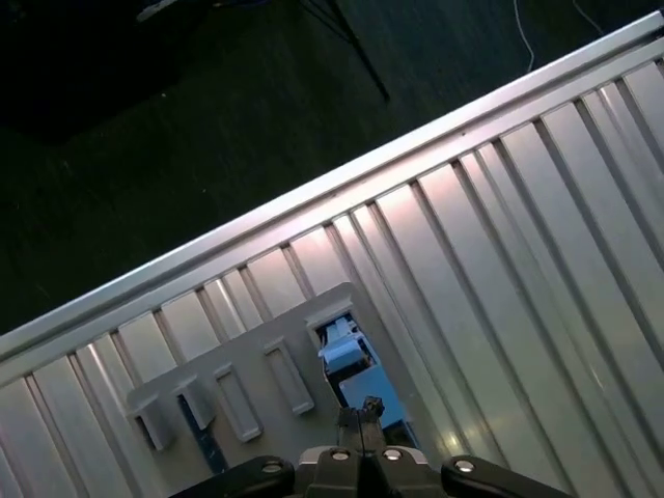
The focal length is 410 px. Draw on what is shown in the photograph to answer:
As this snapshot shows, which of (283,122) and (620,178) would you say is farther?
(283,122)

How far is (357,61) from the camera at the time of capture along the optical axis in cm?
117.9

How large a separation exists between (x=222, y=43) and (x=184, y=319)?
108.8 cm

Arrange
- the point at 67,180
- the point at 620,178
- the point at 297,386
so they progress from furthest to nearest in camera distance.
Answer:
the point at 67,180 > the point at 620,178 > the point at 297,386

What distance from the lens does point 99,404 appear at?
0.335 m

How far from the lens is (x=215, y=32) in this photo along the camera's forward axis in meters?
1.180

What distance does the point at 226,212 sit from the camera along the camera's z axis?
114.5 centimetres

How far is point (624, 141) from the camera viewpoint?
13.58 inches

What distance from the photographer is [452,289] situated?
13.37 inches

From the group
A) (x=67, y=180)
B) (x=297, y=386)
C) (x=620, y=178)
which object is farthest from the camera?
(x=67, y=180)

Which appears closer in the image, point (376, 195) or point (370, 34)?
point (376, 195)

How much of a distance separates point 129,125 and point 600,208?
1.188 metres

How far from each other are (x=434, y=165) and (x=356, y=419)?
25.1cm

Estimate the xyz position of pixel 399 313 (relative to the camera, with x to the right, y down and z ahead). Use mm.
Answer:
(56, 50, 340)

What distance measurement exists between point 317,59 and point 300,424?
3.607 ft

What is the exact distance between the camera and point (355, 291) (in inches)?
13.16

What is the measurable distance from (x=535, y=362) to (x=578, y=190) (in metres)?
0.149

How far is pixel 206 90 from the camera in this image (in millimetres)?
1167

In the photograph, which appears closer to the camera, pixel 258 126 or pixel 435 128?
pixel 435 128

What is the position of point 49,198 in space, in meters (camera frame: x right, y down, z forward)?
(-0.796, -0.154, 1.142)

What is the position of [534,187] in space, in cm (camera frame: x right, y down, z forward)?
(17.1, -5.6, 34.3)

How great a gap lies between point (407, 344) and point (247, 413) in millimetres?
138

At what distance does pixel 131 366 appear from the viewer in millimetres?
339
